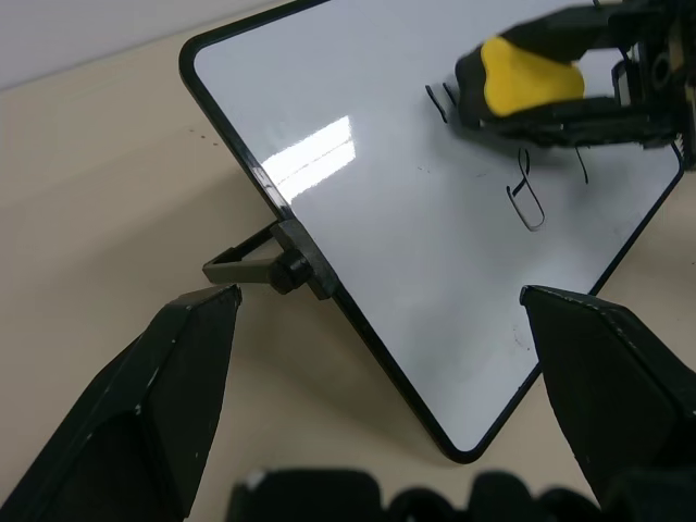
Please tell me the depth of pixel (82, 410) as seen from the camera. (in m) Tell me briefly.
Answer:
About 0.059 meters.
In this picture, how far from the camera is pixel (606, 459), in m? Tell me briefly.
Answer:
It's 0.072 meters away.
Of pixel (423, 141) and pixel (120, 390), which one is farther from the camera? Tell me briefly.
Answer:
Pixel (423, 141) is more distant.
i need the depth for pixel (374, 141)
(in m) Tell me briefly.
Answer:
Roughly 0.168 meters.
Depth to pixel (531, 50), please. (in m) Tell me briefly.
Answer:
I'd estimate 0.175 meters.
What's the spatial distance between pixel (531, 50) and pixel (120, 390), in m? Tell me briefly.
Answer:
Just about 0.190 meters.
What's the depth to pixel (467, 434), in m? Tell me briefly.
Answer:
It's about 0.173 meters away.
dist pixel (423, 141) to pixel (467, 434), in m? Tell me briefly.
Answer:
That's roughly 0.122 meters.
